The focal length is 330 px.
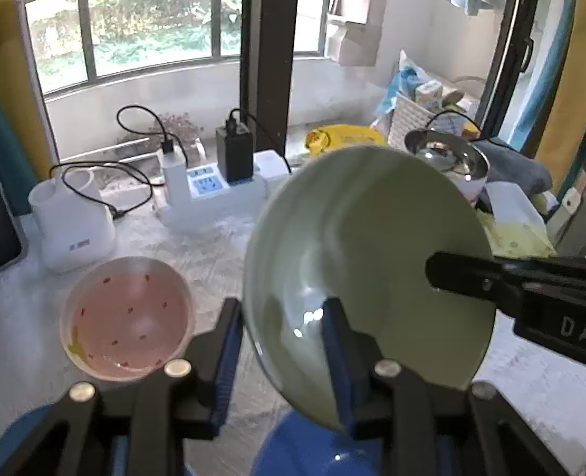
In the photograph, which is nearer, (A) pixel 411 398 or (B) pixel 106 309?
(A) pixel 411 398

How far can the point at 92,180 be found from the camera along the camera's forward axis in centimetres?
32.3

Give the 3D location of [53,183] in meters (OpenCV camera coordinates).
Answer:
(-0.286, -0.063, 0.306)

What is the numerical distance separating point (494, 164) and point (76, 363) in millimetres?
599

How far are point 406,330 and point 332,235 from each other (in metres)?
0.06

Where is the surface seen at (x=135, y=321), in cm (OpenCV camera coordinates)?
(-14.8, 8.0, 27.3)

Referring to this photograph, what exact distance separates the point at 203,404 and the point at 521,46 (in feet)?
3.75

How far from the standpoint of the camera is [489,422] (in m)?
0.06

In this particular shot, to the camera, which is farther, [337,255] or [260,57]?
[260,57]

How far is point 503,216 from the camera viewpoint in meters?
0.33

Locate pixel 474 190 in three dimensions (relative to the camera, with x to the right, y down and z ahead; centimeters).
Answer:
(21.4, -5.3, 33.4)

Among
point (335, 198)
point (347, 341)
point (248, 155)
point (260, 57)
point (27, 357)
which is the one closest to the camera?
point (347, 341)

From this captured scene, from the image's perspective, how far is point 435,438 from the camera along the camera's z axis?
5.4cm

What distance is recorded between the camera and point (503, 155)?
449 millimetres

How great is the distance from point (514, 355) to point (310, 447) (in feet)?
0.82

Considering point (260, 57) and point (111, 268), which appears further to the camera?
point (260, 57)

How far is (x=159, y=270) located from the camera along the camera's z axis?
0.27 m

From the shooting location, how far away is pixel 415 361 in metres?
0.14

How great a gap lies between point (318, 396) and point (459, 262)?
0.09m

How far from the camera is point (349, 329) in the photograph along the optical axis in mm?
100

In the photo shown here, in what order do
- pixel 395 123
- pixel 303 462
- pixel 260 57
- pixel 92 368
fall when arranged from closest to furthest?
pixel 303 462, pixel 92 368, pixel 260 57, pixel 395 123

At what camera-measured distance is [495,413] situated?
58mm
